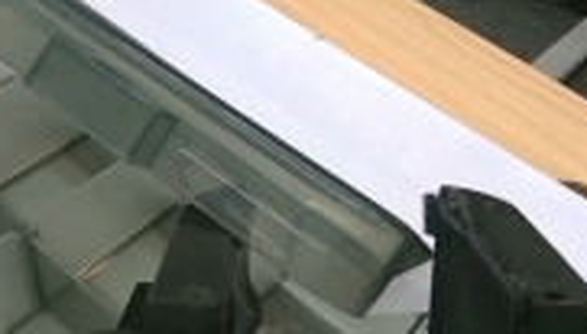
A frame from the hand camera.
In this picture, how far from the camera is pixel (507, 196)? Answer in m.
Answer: about 0.291 meters
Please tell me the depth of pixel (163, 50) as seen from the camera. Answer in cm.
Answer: about 31.8 centimeters
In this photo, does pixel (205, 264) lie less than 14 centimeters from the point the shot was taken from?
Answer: yes
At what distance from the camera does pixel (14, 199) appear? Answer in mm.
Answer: about 249 millimeters
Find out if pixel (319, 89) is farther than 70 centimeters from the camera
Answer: no
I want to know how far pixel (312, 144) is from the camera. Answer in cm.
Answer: about 29.4 centimeters
